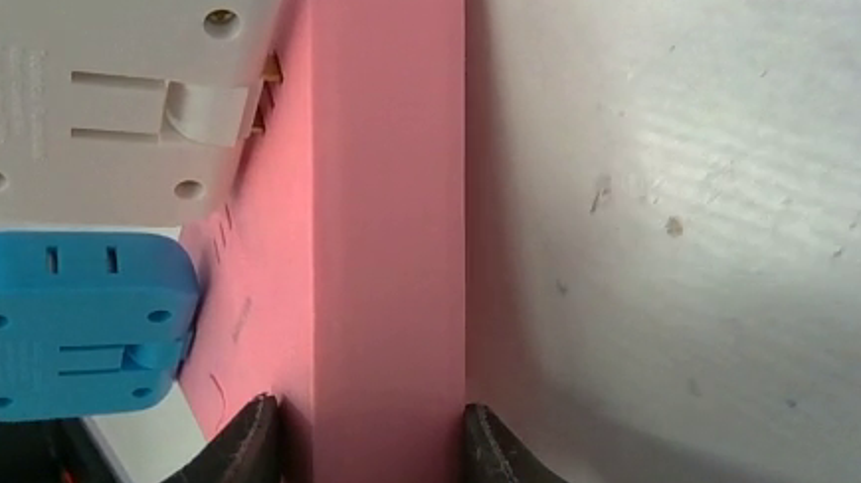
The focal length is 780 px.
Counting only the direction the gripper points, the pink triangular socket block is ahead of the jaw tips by 1 centimetre.
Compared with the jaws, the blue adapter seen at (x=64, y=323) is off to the left.
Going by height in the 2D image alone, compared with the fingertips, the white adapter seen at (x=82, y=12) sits higher.
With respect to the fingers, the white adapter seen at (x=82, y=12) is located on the left.
